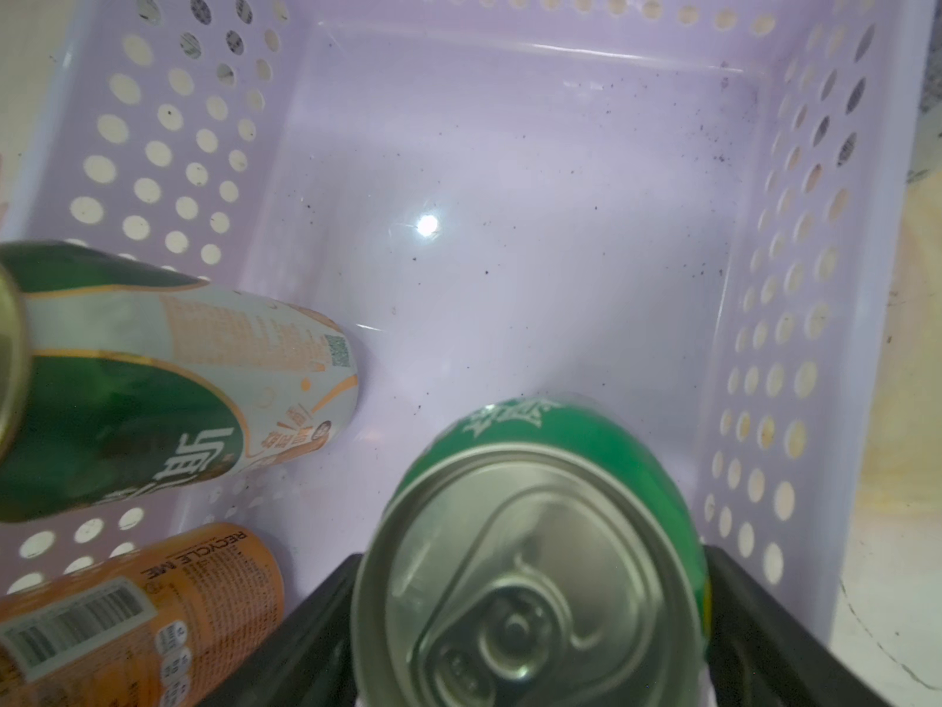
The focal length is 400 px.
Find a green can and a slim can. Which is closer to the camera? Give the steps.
Green can: at (533, 582), depth ≈ 6.3 cm
Slim can: at (149, 379), depth ≈ 9.8 cm
Compare the depths: 6.3 < 9.8
Closer to the camera: green can
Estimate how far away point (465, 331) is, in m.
0.187
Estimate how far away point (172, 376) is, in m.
0.103
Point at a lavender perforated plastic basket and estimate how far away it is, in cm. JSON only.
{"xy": [651, 160], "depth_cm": 18.3}
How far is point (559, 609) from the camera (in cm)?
6.3
